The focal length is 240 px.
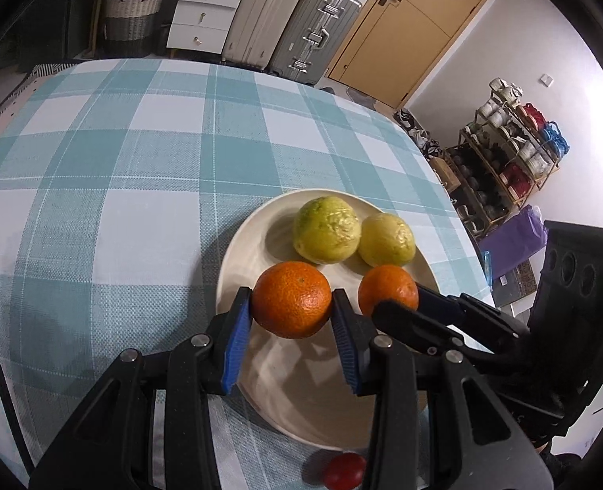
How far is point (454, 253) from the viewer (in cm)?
30.3

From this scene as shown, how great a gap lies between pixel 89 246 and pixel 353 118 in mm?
400

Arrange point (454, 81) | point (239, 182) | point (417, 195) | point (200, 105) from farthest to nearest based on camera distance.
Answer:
point (454, 81), point (417, 195), point (200, 105), point (239, 182)

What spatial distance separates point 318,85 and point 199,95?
1.699 meters

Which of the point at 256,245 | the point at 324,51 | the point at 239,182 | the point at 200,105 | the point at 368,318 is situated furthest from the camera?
the point at 324,51

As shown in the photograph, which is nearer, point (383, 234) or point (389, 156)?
point (383, 234)

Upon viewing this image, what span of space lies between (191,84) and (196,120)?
0.085m

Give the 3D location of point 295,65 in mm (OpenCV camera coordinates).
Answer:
(-25, -1075, 1181)

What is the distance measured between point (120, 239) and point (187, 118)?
14.7 cm

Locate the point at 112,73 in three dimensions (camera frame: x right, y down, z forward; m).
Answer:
(-0.250, -0.224, 0.186)

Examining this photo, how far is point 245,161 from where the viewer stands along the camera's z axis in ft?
0.682

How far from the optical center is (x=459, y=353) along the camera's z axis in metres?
0.068

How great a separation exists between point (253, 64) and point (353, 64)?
0.974 metres

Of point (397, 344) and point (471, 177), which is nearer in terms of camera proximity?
point (397, 344)

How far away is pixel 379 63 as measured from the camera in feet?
5.266

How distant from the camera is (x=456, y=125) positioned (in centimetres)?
164.8

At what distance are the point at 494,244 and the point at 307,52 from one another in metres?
1.615

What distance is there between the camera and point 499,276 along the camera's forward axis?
1153 mm

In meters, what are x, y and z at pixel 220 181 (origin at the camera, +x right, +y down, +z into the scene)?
(-0.065, -0.051, 0.185)

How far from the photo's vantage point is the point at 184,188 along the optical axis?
6.60 inches

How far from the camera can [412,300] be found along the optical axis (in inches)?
5.41

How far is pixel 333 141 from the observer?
0.955 feet

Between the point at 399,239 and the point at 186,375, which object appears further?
the point at 399,239
